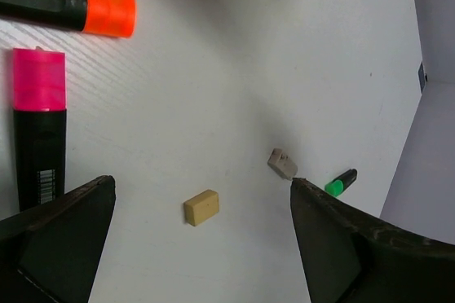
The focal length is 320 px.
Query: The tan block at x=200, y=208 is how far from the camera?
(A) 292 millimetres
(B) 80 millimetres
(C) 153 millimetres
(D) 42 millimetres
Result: A
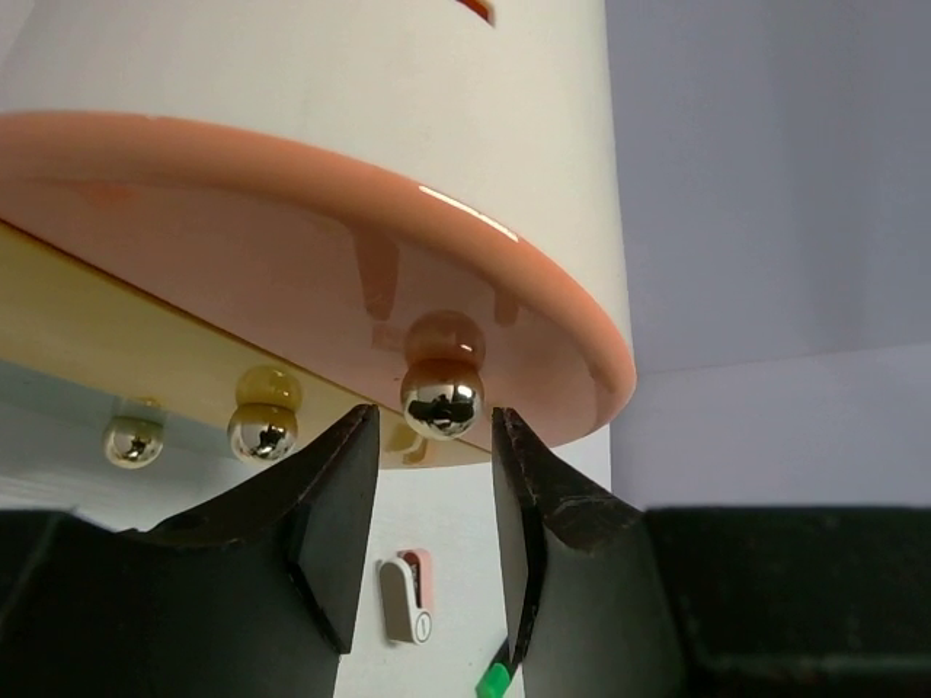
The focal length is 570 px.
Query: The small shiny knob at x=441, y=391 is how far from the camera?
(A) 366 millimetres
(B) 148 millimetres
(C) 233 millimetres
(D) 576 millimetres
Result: B
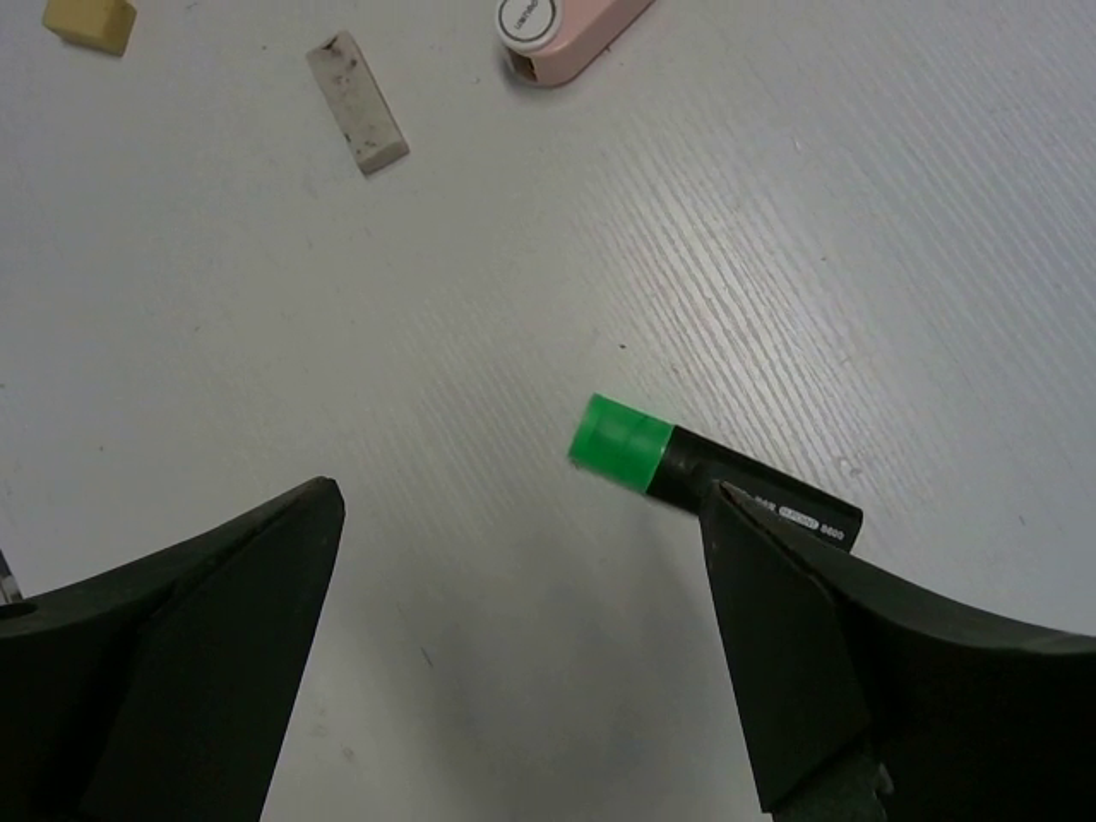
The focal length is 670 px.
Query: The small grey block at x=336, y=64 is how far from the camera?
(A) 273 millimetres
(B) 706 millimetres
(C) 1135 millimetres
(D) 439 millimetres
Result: A
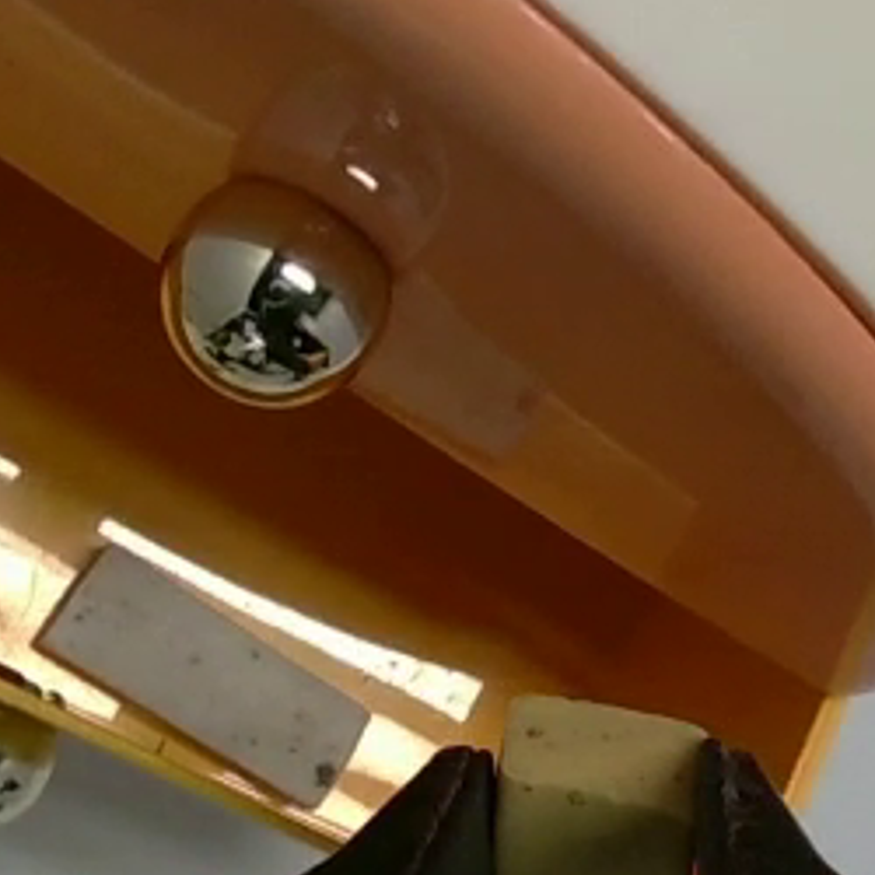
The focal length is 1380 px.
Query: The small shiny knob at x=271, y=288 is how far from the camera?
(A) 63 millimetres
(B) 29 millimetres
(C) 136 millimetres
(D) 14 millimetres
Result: C
